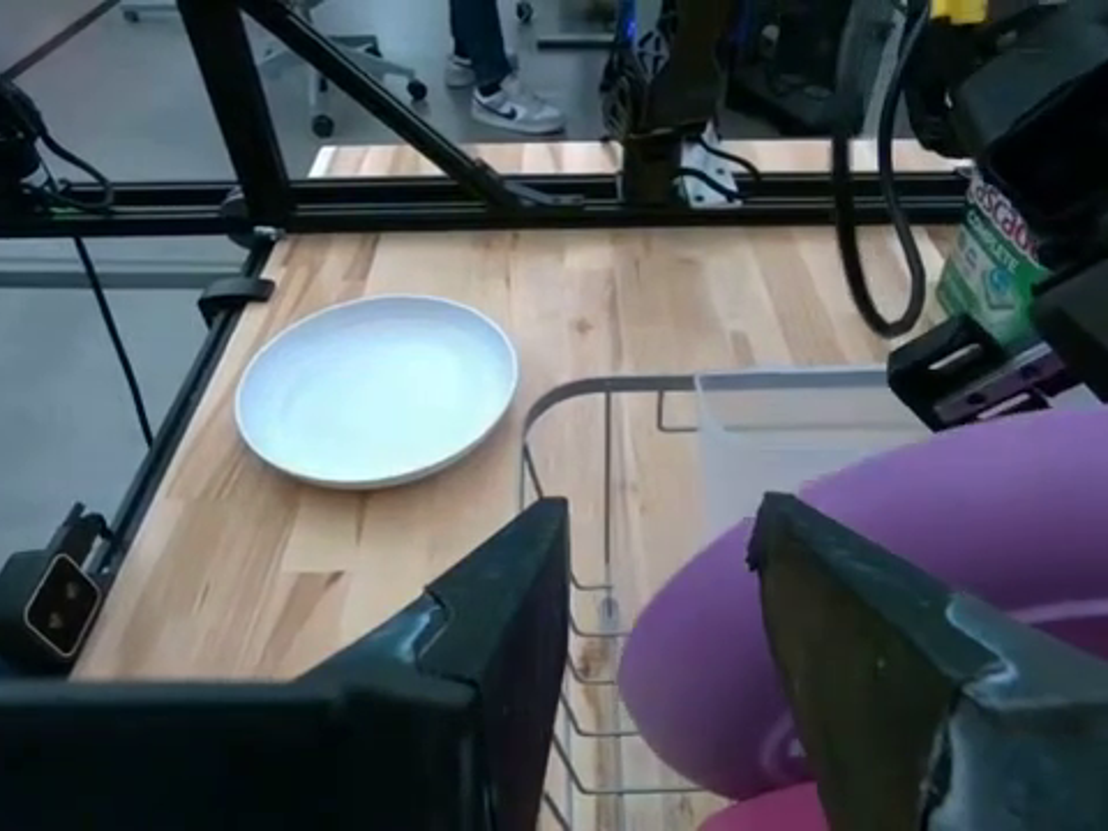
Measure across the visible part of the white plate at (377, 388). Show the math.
Real size ≈ 18.9 cm
Edges: (238, 392), (513, 392)
Apparent size = 513 − 238 = 275 px
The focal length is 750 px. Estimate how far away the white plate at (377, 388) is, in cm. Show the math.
Depth = focal length × real size ÷ apparent size = 750 × 18.9 ÷ 275 = 51.5 cm
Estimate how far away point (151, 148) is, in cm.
225.5
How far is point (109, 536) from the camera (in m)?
0.45
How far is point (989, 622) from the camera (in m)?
0.07
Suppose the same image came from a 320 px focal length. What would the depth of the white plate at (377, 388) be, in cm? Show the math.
Depth = focal length × real size ÷ apparent size = 320 × 18.9 ÷ 275 = 22.0 cm
